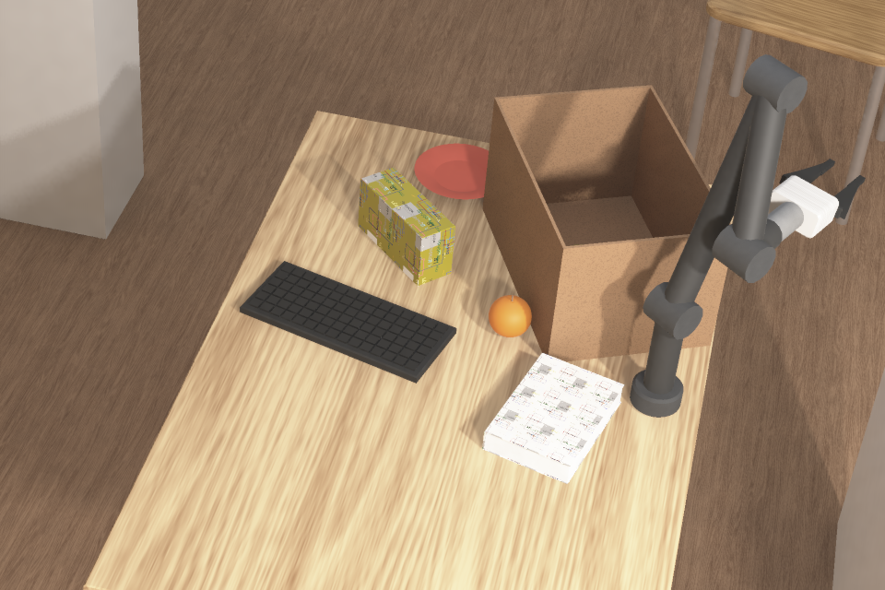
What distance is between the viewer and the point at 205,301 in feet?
13.011

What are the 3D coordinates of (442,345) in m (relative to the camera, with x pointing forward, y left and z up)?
(2.790, -0.001, -0.075)

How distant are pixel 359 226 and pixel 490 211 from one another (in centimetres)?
21.2

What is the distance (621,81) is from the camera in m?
4.725

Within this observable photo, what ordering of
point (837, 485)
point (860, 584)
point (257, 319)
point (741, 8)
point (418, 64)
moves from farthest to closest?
point (418, 64), point (741, 8), point (837, 485), point (860, 584), point (257, 319)

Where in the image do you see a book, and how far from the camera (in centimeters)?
(553, 418), 265.4 centimeters

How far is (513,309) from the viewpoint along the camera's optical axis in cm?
279.5

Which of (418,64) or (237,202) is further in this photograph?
(418,64)

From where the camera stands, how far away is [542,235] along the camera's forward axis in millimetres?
2747

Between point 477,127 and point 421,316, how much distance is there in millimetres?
1756

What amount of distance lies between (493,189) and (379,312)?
1.014ft

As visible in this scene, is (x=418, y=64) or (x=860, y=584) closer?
(x=860, y=584)

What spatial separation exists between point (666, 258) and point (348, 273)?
513 millimetres

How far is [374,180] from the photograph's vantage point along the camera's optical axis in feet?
9.680

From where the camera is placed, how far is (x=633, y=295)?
9.003ft

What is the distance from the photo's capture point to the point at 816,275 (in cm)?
418.4

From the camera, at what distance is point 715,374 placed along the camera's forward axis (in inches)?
153.76

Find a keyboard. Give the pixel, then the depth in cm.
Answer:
(349,321), 281.1 cm

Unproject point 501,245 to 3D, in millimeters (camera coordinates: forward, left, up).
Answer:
(2975, -94, 78)
